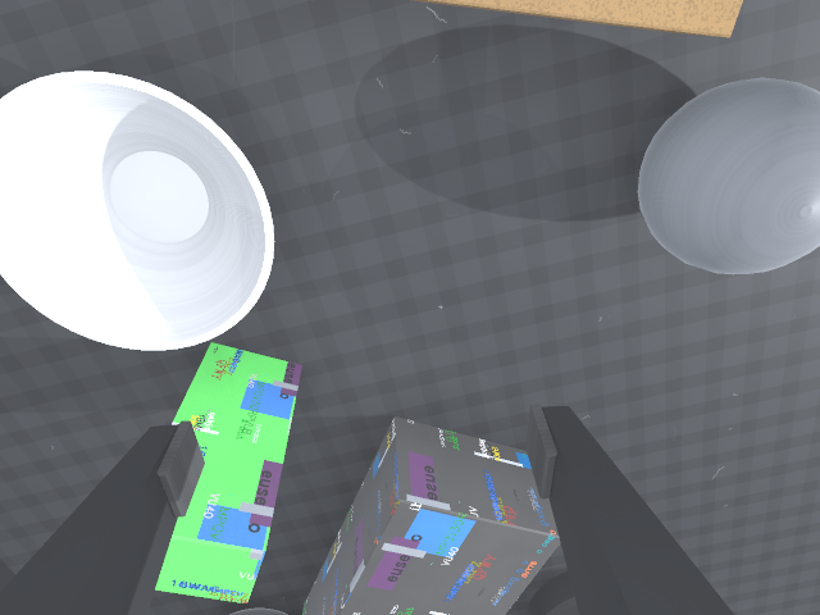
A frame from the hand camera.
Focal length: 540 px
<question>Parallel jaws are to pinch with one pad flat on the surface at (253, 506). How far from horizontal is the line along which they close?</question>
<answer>0°</answer>
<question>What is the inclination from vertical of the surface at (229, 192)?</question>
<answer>41°</answer>
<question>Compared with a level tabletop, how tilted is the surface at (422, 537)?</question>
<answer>0°</answer>
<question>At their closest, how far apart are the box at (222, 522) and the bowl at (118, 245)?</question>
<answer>2 centimetres</answer>
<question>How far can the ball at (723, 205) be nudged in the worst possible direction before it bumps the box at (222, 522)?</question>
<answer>16 centimetres</answer>
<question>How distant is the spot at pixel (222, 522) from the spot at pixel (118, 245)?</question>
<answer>12 centimetres</answer>
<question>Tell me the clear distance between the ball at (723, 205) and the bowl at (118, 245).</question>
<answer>13 centimetres</answer>
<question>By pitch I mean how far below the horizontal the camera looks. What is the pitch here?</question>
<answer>61°</answer>
